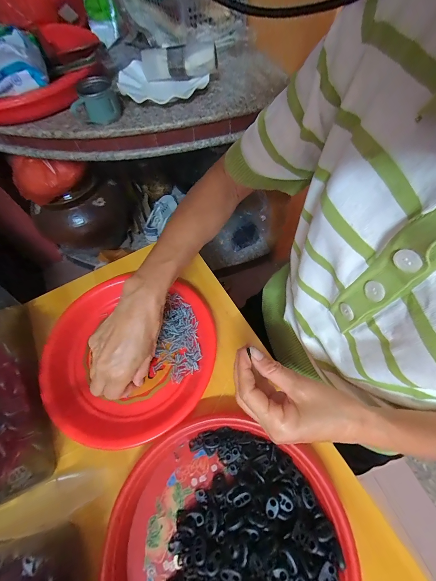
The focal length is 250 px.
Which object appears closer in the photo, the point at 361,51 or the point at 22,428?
the point at 361,51

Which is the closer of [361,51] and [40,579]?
[361,51]

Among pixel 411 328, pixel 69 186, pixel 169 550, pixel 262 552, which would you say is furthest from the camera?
pixel 69 186

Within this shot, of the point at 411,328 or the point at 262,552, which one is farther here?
the point at 262,552

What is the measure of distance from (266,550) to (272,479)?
0.055 meters

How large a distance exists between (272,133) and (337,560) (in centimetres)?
42.4

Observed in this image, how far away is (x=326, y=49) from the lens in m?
0.207

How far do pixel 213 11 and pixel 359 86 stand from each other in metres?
0.556

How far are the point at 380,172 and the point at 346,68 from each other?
0.092m

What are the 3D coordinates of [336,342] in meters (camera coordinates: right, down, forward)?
(0.128, 0.056, 0.275)

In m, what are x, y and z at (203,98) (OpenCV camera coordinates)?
(-0.028, -0.379, 0.502)

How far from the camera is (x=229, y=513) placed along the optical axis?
0.262 m

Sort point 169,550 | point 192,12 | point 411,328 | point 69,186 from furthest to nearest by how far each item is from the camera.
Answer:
1. point 69,186
2. point 192,12
3. point 169,550
4. point 411,328

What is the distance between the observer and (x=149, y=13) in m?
0.529

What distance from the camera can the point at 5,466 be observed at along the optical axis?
10.72 inches

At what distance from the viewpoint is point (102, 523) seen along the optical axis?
32.0 cm

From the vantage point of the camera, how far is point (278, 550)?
238 millimetres

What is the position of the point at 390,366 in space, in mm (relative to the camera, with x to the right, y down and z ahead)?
(140, 61, 206)

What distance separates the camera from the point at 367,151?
19.6cm

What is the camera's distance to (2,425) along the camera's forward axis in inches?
11.14

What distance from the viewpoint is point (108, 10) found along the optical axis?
0.571m

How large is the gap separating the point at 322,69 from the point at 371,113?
5.9 cm

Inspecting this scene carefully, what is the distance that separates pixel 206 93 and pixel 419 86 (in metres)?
0.454
